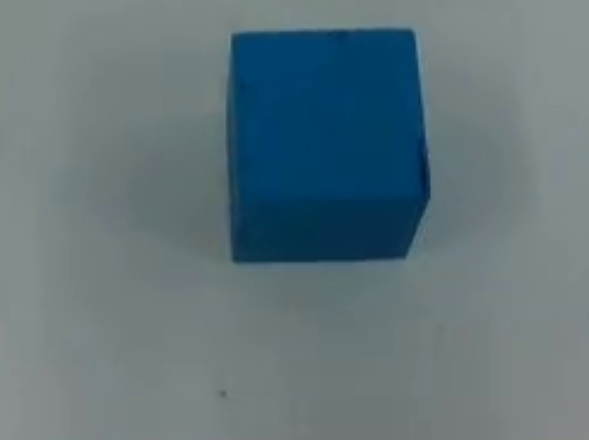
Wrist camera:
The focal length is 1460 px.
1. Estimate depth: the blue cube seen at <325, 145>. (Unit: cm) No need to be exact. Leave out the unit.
38
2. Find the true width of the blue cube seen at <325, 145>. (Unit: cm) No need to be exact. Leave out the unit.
5
